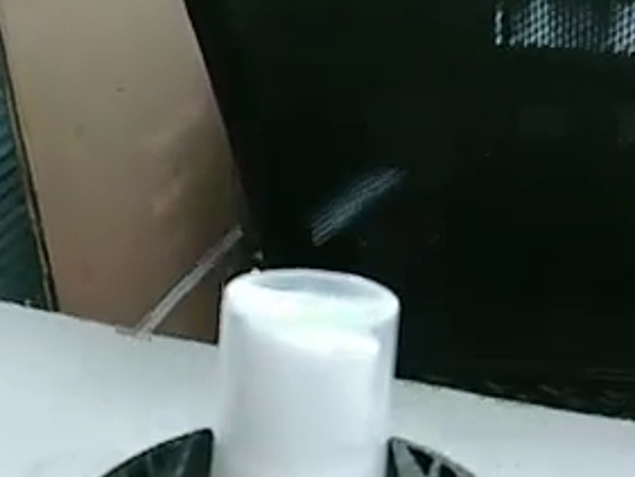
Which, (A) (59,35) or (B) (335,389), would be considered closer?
(B) (335,389)

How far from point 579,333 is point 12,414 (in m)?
0.31

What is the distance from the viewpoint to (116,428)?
1.433 ft

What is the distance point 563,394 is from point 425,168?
14.7cm

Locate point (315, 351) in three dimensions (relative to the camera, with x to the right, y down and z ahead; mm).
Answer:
(0, 13, 117)

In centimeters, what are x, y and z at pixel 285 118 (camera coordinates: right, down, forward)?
(-1.8, -6.6, 57.2)

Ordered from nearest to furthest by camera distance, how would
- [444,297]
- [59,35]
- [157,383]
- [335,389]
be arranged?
[335,389], [157,383], [444,297], [59,35]

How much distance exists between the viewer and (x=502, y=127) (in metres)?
0.53

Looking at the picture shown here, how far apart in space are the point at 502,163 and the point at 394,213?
69 mm

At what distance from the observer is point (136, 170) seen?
1.10 m

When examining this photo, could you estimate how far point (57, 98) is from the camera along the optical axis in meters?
0.94

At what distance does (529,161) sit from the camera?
1.747 ft

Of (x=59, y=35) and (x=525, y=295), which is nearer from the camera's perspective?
(x=525, y=295)

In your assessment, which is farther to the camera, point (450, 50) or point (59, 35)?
point (59, 35)

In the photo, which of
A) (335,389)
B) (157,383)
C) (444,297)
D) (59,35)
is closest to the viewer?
(335,389)

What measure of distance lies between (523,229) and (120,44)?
23.53 inches

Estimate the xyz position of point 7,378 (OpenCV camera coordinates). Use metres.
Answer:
(-0.145, 0.066, 0.474)

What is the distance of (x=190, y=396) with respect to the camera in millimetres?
458

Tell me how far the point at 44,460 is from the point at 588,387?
305 mm

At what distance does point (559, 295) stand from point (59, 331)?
10.51 inches

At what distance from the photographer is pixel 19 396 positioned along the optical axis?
461mm

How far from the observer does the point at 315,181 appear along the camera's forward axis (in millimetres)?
584

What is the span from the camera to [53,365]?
19.02 inches
